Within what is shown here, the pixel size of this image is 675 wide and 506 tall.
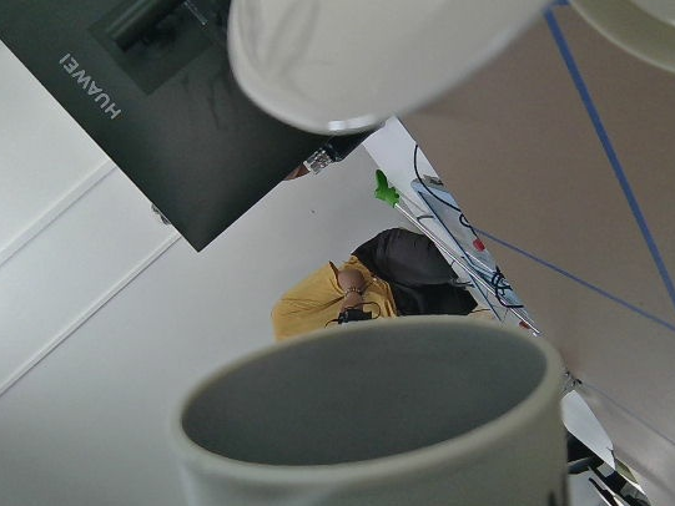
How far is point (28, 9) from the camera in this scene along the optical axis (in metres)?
0.799

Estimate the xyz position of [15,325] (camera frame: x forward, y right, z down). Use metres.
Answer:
(2.587, -1.428, 0.324)

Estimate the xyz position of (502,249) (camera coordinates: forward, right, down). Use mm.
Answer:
(903, 259, -5)

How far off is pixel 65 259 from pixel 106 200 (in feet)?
1.061

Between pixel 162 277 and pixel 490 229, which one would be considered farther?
pixel 162 277

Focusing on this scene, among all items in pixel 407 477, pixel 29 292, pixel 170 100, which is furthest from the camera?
pixel 29 292

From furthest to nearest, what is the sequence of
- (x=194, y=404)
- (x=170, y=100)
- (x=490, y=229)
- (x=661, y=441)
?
(x=661, y=441) → (x=490, y=229) → (x=170, y=100) → (x=194, y=404)

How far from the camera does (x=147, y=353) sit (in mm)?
2829

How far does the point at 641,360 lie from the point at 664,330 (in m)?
0.145

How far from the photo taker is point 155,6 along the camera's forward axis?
746 millimetres

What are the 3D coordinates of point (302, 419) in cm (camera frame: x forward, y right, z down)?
(15.7, -0.9, 4.5)

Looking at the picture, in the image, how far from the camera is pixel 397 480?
0.089 metres

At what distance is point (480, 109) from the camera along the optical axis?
2.001 ft

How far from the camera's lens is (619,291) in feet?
2.169

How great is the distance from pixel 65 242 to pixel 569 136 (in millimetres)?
2478

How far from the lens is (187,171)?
829mm

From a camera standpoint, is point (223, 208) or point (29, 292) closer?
point (223, 208)

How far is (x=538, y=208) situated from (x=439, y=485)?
63.6 centimetres

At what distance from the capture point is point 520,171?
2.112 feet

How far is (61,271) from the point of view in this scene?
2585mm

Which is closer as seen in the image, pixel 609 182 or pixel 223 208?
pixel 609 182

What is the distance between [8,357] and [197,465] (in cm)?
293.3

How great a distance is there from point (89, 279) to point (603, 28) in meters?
2.750
